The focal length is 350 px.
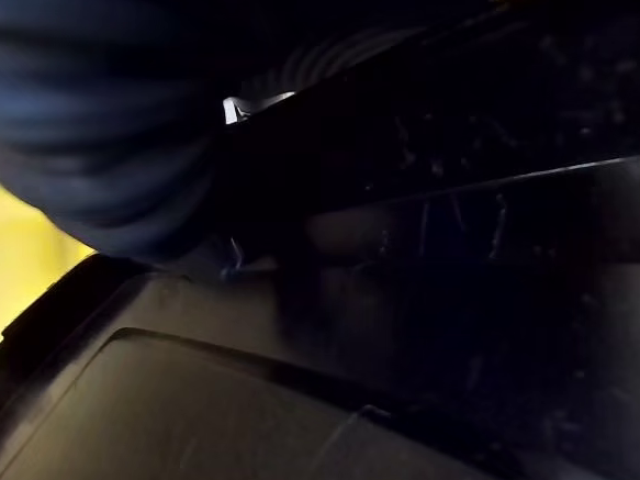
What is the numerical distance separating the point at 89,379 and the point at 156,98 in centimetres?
8.4

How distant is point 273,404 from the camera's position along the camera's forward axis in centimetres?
6.4

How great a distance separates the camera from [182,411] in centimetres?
7.3

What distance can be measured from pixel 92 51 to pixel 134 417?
0.250 ft

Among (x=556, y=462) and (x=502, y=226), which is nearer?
(x=556, y=462)

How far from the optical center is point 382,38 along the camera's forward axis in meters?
0.095

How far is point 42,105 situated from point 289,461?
69 mm

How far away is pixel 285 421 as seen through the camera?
0.198ft

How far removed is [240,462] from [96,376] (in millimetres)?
63

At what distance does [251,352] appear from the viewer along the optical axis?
3.00 inches

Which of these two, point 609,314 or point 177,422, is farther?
point 177,422

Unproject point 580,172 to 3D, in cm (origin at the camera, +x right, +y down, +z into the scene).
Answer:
(4.2, -1.1, 5.9)

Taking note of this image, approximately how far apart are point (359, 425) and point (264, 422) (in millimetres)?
19

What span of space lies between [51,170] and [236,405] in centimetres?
5.7

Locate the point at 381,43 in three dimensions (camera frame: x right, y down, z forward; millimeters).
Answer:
(16, -52, 96)

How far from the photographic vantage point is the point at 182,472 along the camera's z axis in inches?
2.50

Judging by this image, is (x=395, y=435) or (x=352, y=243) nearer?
(x=395, y=435)

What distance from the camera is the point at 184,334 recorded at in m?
0.091

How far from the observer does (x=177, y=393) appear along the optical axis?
0.254ft

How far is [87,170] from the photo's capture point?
0.064m

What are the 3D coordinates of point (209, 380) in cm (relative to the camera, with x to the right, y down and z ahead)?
(-2.5, 3.2, 7.5)
